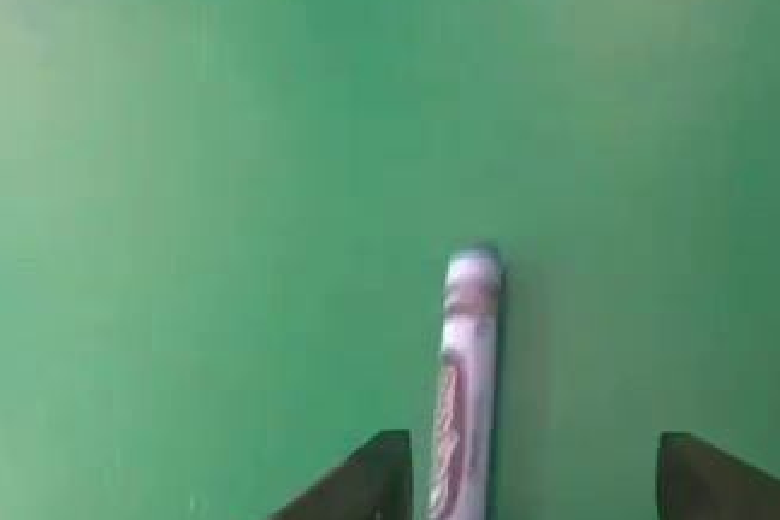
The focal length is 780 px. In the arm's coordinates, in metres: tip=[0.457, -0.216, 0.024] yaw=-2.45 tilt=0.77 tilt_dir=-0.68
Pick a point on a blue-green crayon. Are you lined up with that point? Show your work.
Blue-green crayon: pixel (456, 492)
Going straight down, the gripper lands at: (549, 489)
Offset right in the picture ~ -0.014 m
Offset up in the picture ~ -0.001 m
Picture right, in the arm's axes = (cos(yaw), sin(yaw)) = (cos(-2.45), sin(-2.45)) = (-0.770, -0.638)
Picture up, in the arm's axes = (-sin(yaw), cos(yaw)) = (0.638, -0.770)
Move = offset right * picture right + offset up * picture up = -0.014 * (-0.770, -0.638) + (-0.001) * (0.638, -0.770) = (0.010, 0.010) m
Goal = tip + move = (0.457, -0.216) + (0.010, 0.010) = (0.467, -0.206) m
Distance to move = sqrt(0.010**2 + 0.010**2) = 0.014 m
Lined up (within 0.02 m)? 0.014 < 0.02, so yes
